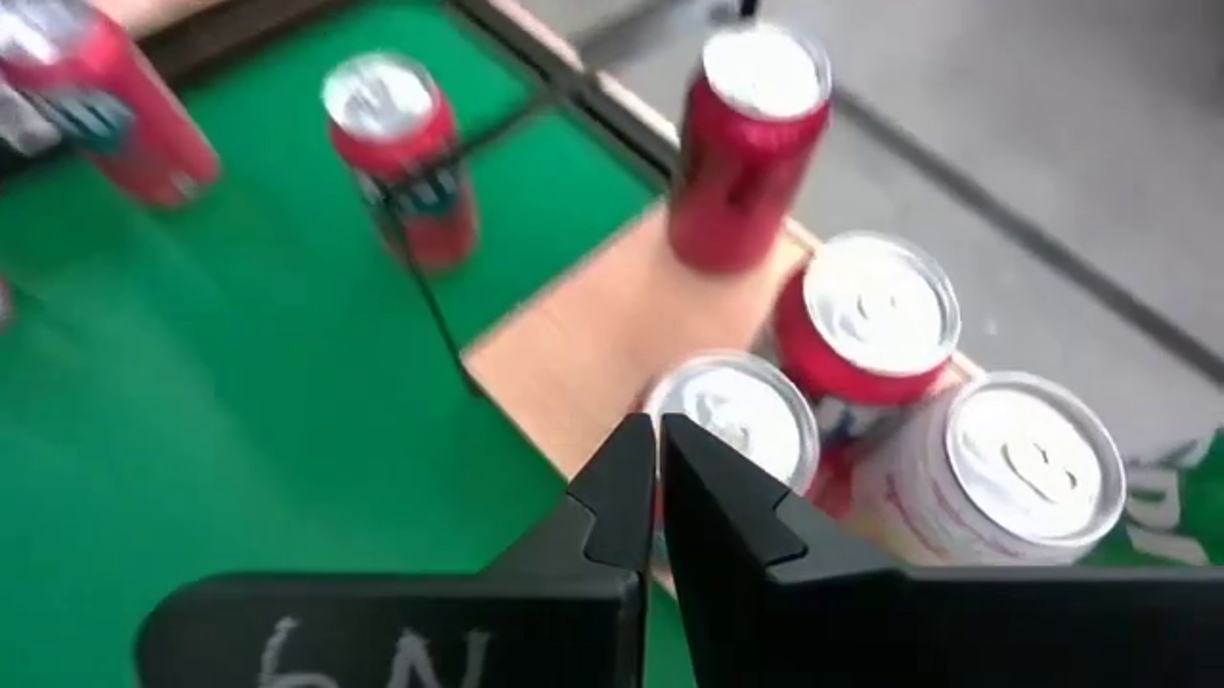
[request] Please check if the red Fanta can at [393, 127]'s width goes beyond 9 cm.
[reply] no
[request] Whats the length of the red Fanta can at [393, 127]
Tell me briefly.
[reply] It's about 12.9 cm long.
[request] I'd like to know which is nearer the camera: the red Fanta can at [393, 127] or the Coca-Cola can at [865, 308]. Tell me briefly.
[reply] The Coca-Cola can is the nearer one.
